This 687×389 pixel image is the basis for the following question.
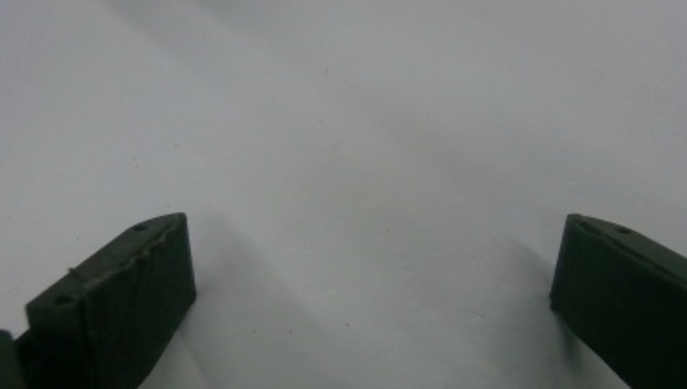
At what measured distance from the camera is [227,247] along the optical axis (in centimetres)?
10.6

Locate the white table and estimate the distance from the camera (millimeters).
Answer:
(359, 122), 126 millimeters

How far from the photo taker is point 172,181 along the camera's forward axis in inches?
4.53

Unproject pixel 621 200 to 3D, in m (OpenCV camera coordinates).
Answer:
(0.081, 0.002, 0.114)

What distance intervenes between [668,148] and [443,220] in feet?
0.255

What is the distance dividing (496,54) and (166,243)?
12.7 centimetres

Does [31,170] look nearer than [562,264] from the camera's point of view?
No

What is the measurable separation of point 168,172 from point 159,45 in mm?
56

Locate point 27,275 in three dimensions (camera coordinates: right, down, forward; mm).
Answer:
(-85, 22, 101)

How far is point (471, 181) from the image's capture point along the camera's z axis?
11.6 centimetres

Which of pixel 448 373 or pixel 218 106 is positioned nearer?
pixel 448 373

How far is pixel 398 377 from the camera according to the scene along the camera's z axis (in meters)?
0.091

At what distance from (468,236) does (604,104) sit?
0.071 metres

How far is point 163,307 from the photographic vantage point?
0.241 feet

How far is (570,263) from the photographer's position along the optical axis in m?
0.079

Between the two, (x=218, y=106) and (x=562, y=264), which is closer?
(x=562, y=264)

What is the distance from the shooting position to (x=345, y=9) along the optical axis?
15.1cm

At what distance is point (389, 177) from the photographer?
0.383ft
